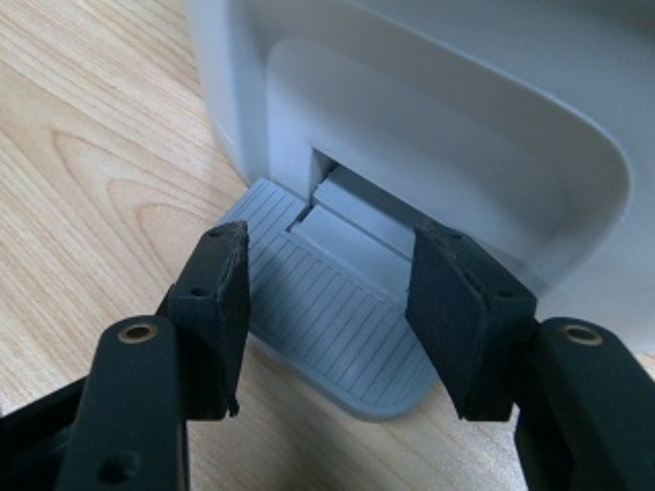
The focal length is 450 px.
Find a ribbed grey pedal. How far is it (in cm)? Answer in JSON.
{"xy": [328, 322], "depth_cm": 9.9}
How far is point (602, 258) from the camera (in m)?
0.068
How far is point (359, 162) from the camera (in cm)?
8.9
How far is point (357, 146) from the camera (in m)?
0.085
